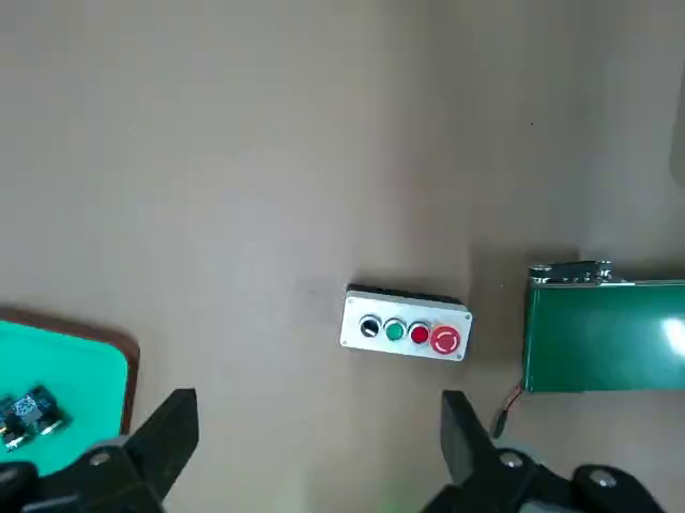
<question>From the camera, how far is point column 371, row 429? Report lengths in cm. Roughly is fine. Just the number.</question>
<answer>66</answer>
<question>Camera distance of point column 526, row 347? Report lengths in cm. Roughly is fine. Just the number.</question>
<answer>58</answer>
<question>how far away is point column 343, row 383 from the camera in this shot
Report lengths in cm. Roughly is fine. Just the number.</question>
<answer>65</answer>
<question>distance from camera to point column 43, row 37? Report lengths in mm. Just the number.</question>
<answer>546</answer>
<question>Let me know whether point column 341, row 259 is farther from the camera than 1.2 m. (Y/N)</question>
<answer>N</answer>
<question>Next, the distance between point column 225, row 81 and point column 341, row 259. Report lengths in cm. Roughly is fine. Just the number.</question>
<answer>29</answer>
